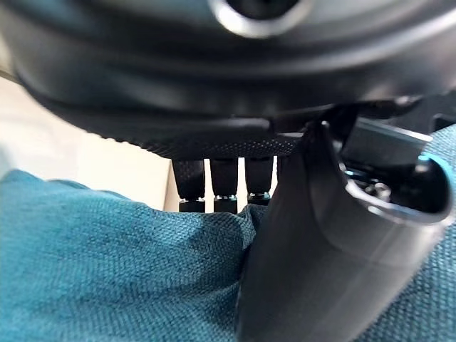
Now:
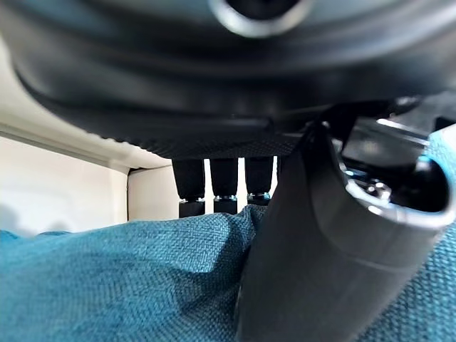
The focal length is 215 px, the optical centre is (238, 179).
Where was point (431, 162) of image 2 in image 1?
on the gripper
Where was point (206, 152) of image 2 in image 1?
on the gripper
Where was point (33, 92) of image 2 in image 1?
on the gripper
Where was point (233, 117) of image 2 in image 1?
on the gripper
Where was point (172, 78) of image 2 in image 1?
on the gripper
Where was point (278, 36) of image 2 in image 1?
on the gripper
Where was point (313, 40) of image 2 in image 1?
on the gripper
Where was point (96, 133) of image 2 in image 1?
on the gripper
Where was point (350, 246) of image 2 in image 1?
on the gripper
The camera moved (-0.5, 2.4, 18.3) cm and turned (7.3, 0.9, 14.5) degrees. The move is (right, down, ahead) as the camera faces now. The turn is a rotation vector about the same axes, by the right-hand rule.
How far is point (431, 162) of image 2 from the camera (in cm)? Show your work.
In image 1: it moves with the camera, so can't triangulate
Depth ≈ 5.8 cm
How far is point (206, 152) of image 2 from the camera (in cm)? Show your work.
In image 1: it moves with the camera, so can't triangulate
Depth ≈ 8.6 cm
